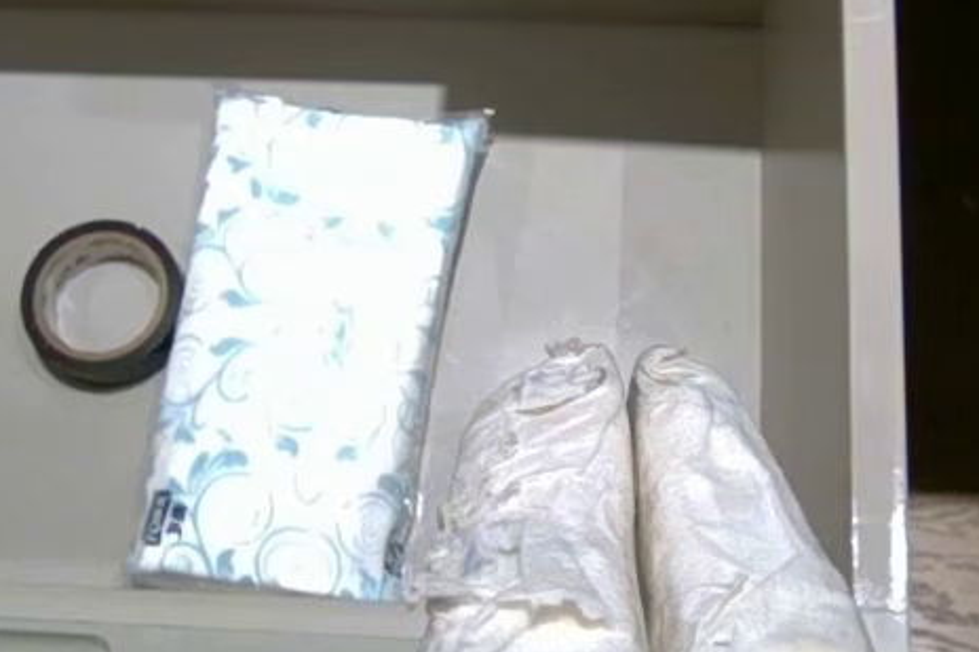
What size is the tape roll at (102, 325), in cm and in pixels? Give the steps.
Actual size ≈ 7.0 cm
Endpoints: (102, 220), (102, 389)
Size in pixels = 389 − 220 = 169 px
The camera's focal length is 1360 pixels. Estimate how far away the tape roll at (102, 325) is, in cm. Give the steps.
Distance = focal length × actual size / size in pixels = 1360 × 7.0 / 169 = 56.3 cm
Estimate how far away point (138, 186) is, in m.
0.562
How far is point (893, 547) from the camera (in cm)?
36.9
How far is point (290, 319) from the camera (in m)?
0.511
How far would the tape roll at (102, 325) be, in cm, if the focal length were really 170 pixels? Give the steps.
Distance = focal length × actual size / size in pixels = 170 × 7.0 / 169 = 7.0 cm
